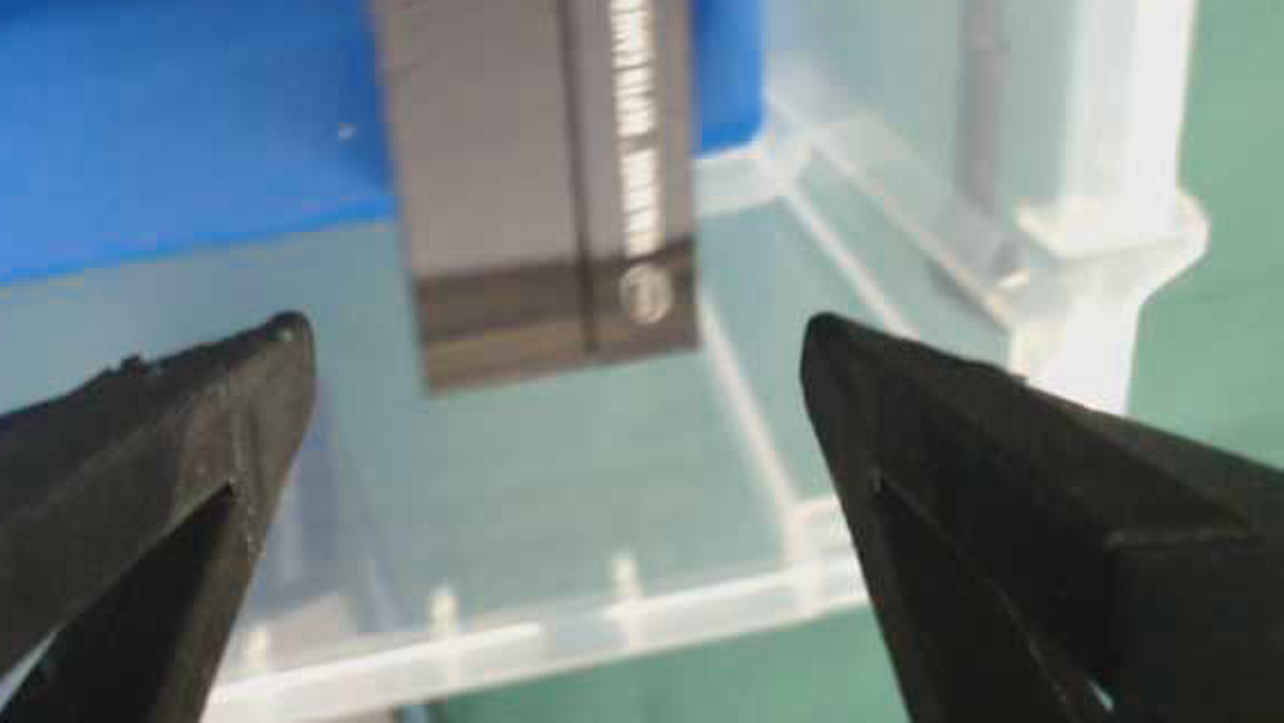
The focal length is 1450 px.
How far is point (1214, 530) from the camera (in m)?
0.10
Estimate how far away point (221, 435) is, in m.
0.14
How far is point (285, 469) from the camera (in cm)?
15.9
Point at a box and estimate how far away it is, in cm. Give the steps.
Pixel: (537, 57)
Endpoints: (377, 75), (688, 68)
Span in pixels = √((688 - 377)² + (75 - 68)²) = 311 px
True span ≈ 5.1 cm
Depth = focal length · true span / span in pixels = 1450 · 5.1 / 311 = 23.8 cm
